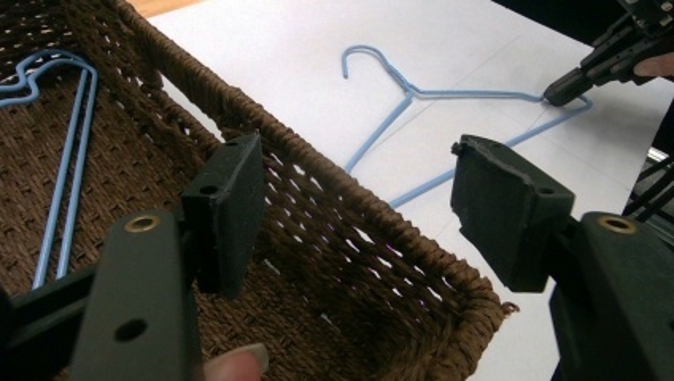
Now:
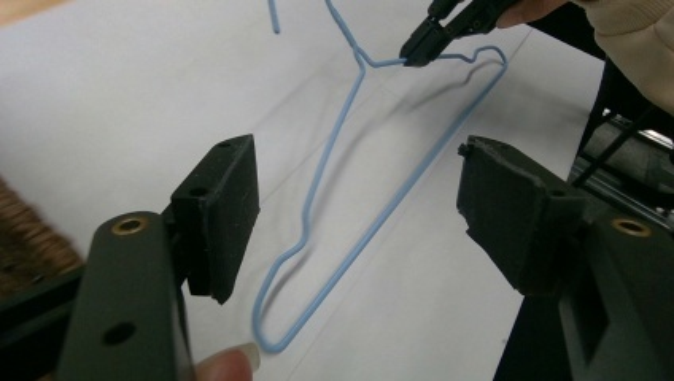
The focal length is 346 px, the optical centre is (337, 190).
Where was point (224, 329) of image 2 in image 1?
hidden
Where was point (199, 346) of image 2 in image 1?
hidden
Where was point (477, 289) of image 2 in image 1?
hidden
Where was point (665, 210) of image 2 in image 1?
out of view
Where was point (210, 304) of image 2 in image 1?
hidden
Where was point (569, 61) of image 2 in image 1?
hidden
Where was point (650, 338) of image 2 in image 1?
on the gripper
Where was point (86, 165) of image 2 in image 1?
hidden
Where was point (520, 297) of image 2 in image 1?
hidden
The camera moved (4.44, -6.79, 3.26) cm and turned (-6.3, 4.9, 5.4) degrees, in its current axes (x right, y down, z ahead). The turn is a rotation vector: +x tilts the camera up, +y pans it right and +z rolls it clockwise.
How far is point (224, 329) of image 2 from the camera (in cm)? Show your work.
Same point in image 1: hidden, so can't triangulate
Depth by eye ≈ 21.5 cm
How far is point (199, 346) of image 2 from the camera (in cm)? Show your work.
Same point in image 1: hidden, so can't triangulate
Depth by eye ≈ 20.8 cm
